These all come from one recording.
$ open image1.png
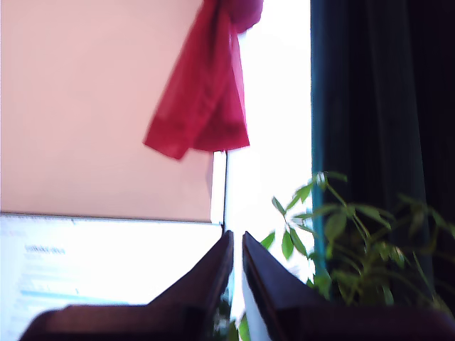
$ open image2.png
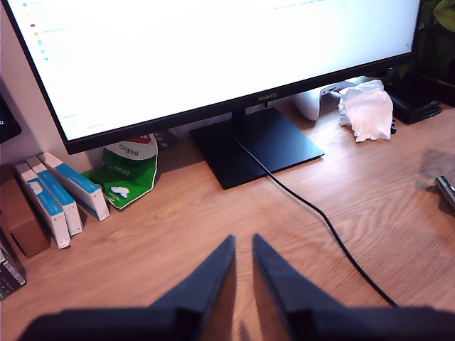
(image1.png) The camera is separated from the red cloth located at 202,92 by 22 inches.
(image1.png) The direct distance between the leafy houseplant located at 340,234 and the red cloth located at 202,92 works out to 13 inches.
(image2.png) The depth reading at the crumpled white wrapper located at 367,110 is 23 inches.
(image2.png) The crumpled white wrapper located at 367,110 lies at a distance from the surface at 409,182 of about 6 inches.
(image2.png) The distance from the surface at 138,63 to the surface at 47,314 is 12 inches.
